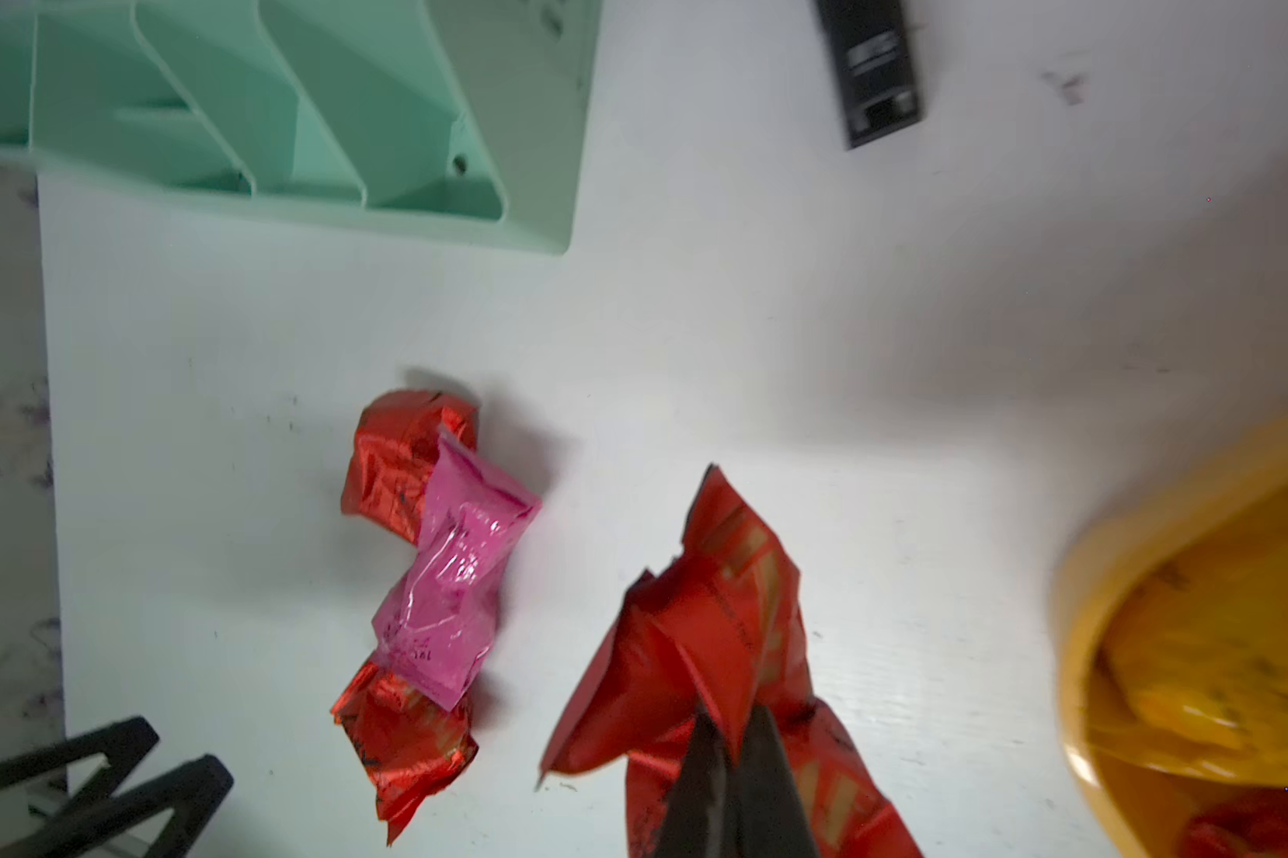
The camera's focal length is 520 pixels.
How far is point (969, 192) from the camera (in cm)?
19.2
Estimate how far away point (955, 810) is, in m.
0.201
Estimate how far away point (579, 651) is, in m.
0.251
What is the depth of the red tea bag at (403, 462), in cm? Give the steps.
Actual size ≈ 6.7 cm
Opposite edges: (377, 522), (435, 392)
Size in the image = √((435 − 377)² + (522 − 392)²) = 142 px
Depth = focal length × actual size ÷ size in the image = 520 × 6.7 ÷ 142 = 24.5 cm
